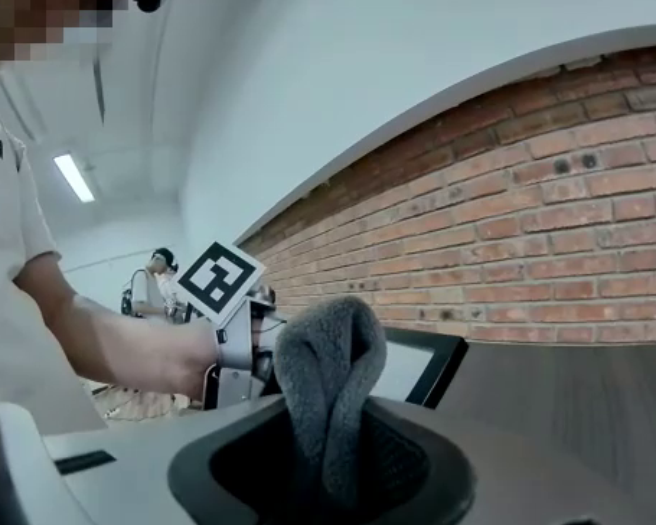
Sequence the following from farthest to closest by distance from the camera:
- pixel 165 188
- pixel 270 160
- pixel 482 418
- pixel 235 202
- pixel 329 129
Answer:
pixel 165 188 → pixel 235 202 → pixel 270 160 → pixel 329 129 → pixel 482 418

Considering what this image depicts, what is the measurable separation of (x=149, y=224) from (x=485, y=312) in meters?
4.487

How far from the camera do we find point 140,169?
2500 mm

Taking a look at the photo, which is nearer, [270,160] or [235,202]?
[270,160]

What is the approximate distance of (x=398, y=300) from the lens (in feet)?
2.578

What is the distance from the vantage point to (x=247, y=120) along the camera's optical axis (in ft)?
3.692

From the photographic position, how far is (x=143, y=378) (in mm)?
152

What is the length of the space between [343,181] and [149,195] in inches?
159.69

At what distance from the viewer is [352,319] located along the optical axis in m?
0.095

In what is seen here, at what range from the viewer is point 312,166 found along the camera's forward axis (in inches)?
31.67

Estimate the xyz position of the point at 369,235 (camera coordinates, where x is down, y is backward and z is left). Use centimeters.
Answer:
(-10.5, -84.0, -16.1)

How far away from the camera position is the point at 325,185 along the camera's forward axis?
97.2cm

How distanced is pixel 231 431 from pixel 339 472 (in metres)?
0.052

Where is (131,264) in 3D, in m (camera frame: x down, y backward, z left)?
(-0.061, -2.924, 3.256)

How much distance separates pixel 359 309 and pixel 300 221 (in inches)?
43.36

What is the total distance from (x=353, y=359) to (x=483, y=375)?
1.774 feet

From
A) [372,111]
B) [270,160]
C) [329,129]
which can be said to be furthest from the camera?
[270,160]

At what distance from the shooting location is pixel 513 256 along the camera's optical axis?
479mm

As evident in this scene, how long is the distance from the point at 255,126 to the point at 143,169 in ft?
9.189

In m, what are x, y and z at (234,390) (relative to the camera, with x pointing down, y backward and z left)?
(0.108, -0.160, 0.082)

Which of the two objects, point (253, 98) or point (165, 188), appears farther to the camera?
point (165, 188)

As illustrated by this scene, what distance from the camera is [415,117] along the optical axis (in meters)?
0.537

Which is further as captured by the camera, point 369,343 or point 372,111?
point 372,111
